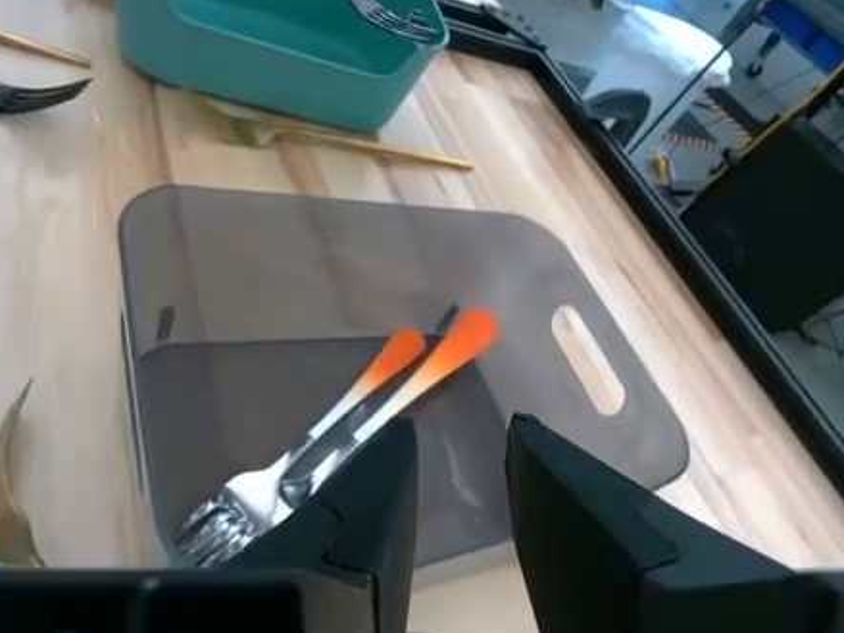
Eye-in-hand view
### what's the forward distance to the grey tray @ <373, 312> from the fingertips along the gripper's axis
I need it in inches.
8.6 in

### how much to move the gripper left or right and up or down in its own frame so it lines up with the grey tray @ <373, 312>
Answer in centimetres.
2.9 cm to the left, 5.2 cm down

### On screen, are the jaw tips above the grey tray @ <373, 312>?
no

